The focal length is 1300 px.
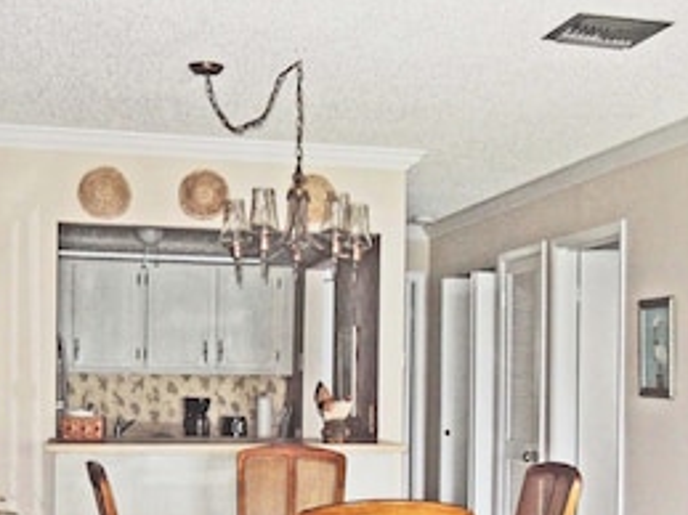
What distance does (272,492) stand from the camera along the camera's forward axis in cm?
495

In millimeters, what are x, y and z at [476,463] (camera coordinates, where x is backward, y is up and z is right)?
(-7644, -1230, 794)

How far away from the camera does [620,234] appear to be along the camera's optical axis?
6.00m

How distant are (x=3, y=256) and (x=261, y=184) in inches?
47.7

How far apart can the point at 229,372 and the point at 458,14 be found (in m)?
4.45

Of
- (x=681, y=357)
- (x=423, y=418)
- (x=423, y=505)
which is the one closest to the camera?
(x=423, y=505)

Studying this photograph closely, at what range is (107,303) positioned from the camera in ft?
25.4

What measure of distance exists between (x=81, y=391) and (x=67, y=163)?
2.36 metres

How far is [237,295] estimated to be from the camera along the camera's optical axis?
7948 mm

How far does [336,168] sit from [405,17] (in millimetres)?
2342

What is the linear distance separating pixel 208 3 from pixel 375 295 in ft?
9.07

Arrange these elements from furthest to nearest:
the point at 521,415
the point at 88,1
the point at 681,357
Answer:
1. the point at 521,415
2. the point at 681,357
3. the point at 88,1

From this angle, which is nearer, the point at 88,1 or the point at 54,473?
the point at 88,1

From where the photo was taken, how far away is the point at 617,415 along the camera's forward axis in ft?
21.3

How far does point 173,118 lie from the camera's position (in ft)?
18.1

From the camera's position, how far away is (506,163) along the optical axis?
640cm

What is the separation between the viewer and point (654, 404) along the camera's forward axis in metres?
5.58

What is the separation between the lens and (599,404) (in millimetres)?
6552

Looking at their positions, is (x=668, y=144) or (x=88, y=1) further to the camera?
(x=668, y=144)

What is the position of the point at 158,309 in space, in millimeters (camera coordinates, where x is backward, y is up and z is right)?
(-7830, -318, -1112)

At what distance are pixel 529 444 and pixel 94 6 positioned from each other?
398cm

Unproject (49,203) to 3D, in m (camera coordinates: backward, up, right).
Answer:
(-5.90, 0.23, -1.31)

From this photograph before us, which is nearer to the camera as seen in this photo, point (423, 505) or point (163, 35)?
point (423, 505)
